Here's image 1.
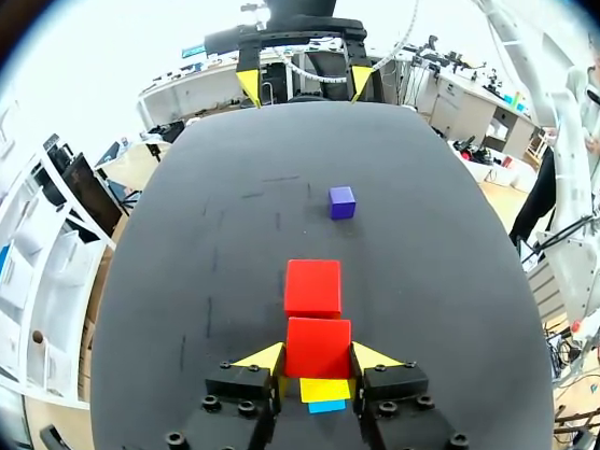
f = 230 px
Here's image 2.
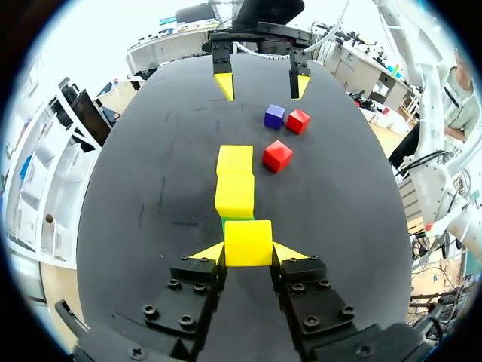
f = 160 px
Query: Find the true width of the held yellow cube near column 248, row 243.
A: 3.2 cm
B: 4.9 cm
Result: A
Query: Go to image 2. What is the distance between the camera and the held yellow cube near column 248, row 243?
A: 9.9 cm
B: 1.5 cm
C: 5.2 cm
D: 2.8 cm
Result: A
